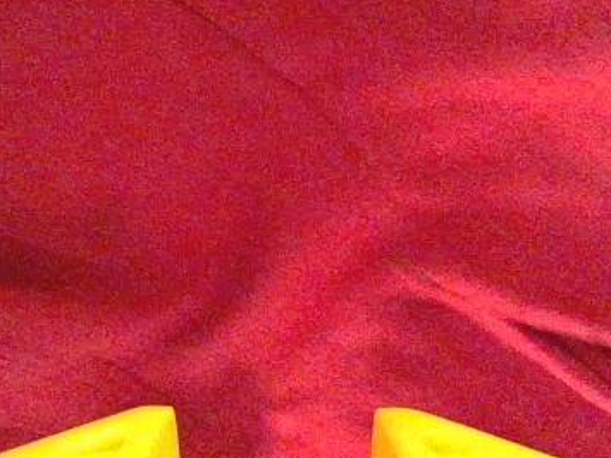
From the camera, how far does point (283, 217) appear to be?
18.4 cm

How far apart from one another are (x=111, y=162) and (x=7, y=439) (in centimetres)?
8.2

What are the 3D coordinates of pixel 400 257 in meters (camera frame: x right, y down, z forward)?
(0.027, 0.008, 0.199)

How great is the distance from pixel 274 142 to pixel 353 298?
5.3cm

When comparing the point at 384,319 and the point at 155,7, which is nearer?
the point at 155,7

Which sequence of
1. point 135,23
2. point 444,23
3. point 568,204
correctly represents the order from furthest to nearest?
point 568,204 > point 444,23 > point 135,23

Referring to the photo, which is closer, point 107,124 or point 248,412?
point 107,124

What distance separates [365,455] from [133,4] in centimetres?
15.0

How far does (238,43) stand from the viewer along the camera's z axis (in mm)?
169

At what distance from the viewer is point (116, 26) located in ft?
0.523

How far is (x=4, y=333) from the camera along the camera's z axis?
170 millimetres

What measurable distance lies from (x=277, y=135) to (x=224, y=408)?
0.265ft

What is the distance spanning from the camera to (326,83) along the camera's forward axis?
7.00 inches

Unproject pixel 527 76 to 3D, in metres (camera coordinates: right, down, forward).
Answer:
(0.063, -0.043, 0.194)

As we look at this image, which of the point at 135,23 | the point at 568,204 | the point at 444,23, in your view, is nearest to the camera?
the point at 135,23

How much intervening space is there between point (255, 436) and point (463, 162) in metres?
0.102

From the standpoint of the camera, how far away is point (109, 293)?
0.570 ft

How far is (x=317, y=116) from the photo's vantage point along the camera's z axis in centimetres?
18.0

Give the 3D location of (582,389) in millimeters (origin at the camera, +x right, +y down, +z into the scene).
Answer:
(92, 53, 227)

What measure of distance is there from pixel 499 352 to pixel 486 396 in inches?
0.62

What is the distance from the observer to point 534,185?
8.10 inches

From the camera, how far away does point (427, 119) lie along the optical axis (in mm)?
189
